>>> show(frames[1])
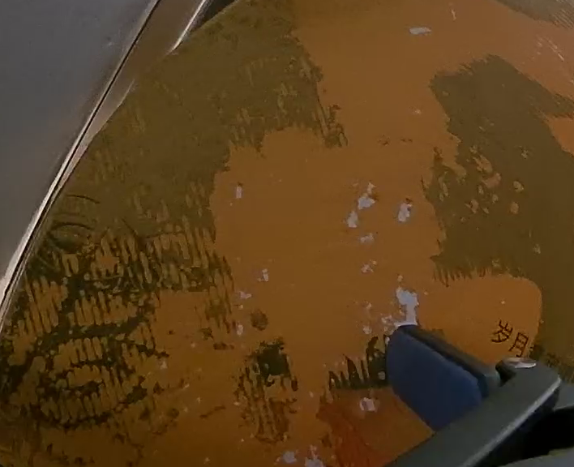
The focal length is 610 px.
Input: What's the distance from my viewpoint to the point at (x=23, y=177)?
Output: Approx. 18 cm
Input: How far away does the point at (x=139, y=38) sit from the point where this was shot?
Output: Approx. 17 cm
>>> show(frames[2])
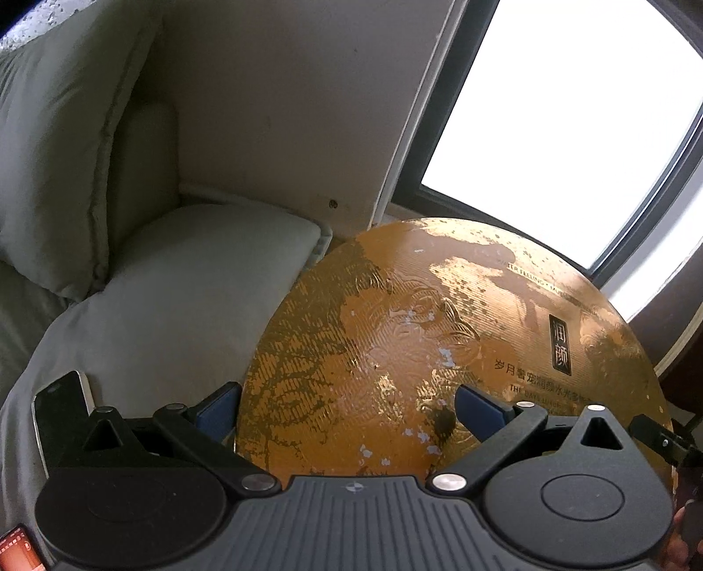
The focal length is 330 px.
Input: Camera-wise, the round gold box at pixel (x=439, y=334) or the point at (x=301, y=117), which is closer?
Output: The round gold box at pixel (x=439, y=334)
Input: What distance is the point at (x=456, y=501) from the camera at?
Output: Approx. 5 cm
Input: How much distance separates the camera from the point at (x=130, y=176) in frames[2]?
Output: Approx. 36 cm
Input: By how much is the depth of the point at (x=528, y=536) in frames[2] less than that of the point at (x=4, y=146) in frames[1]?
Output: 14 cm
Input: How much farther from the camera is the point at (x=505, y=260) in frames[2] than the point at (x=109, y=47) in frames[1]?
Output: 4 cm
